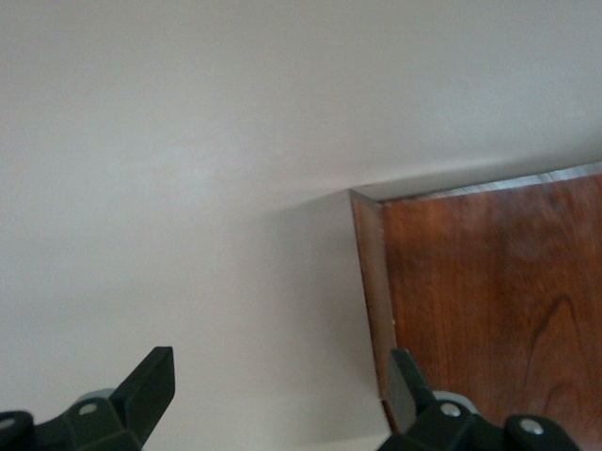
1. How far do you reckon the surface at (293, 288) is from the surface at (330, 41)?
The distance is about 14.1 in.
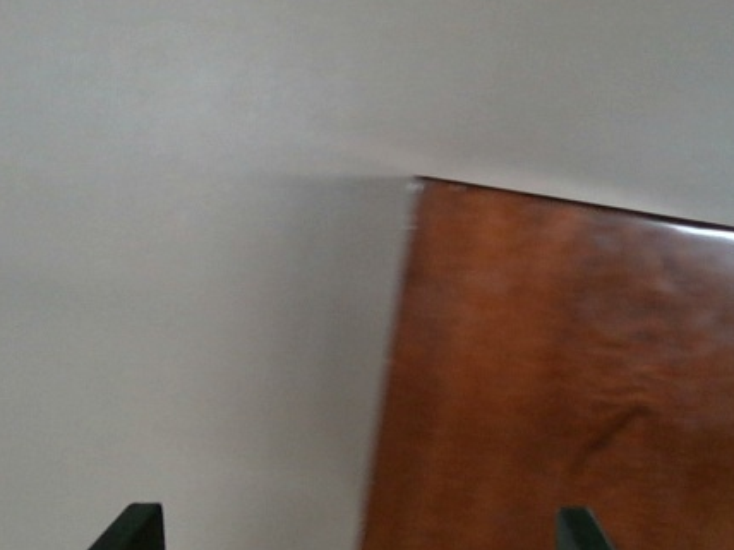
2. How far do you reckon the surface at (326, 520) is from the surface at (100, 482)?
The distance is about 9.1 in.
